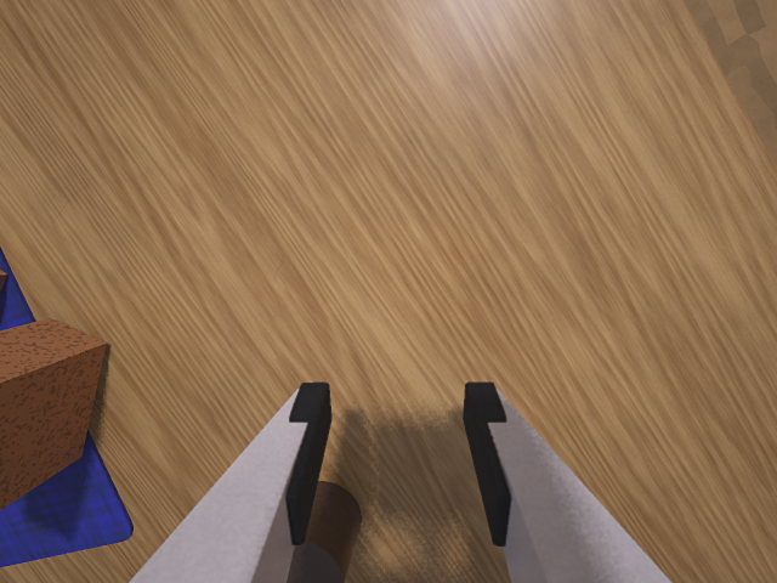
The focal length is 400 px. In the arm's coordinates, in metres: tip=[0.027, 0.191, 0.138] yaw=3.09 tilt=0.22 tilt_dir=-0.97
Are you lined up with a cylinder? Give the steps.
Cylinder: pixel (327, 537)
Going straight down, the gripper lands at: (415, 338)
Gap right in the picture: about -0.032 m
Gap up in the picture: about -0.075 m
Picture right, in the arm's axes = (cos(yaw), sin(yaw)) = (cos(3.09), sin(3.09)) = (-0.999, 0.052)
Picture up, in the arm's axes = (-sin(yaw), cos(yaw)) = (-0.052, -0.999)
Move = gap right * picture right + gap up * picture up = -0.032 * (-0.999, 0.052) + (-0.075) * (-0.052, -0.999) = (0.036, 0.073) m
New position = tip + move = (0.027, 0.191) + (0.036, 0.073) = (0.063, 0.264) m
Length of the move = sqrt(0.036^2 + 0.073^2) = 0.081 m
Lined up (within 0.02 m)? 0.081 >= 0.02, so no
